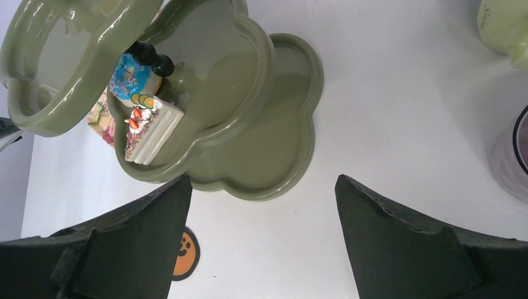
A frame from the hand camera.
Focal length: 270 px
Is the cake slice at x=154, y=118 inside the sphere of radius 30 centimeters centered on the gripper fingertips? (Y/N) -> Y.
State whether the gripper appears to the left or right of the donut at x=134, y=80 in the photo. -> Right.
